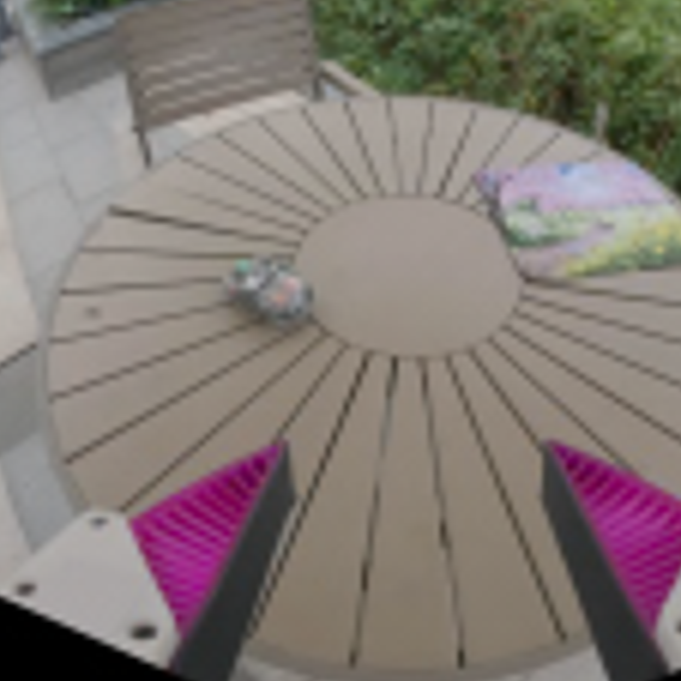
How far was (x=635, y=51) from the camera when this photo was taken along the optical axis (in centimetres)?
147.4

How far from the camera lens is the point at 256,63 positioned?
1164 millimetres

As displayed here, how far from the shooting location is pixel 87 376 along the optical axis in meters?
0.48

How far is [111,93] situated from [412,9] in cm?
178.8

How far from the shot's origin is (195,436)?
44.7 centimetres

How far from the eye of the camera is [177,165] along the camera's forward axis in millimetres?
713

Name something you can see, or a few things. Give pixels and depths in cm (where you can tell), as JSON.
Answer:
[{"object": "small grey mouse", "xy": [274, 286], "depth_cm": 52.1}, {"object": "wooden chair", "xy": [225, 45], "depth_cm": 111.5}, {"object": "round slatted wooden table", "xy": [412, 394], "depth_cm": 46.6}, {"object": "hedge", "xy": [653, 3]}]

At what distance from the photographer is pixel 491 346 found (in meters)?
0.49

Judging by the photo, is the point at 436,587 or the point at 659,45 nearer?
the point at 436,587

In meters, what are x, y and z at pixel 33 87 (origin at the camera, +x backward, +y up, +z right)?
(-2.861, 1.584, -2.215)

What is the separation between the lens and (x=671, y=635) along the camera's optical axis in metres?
0.06

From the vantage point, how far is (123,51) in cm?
102.8

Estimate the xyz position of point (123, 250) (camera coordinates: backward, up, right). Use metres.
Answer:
(-0.602, 0.100, -0.269)

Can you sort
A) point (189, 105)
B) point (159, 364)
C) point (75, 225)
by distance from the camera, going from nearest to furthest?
point (159, 364)
point (189, 105)
point (75, 225)

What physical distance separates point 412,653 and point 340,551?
9.7 centimetres

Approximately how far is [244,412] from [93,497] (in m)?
0.16

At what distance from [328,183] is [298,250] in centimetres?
13.2

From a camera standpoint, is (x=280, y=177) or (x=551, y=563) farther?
(x=280, y=177)
